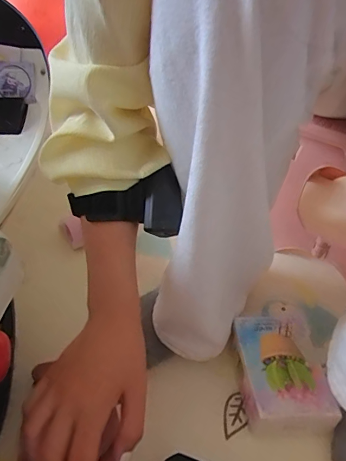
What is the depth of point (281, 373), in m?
0.391
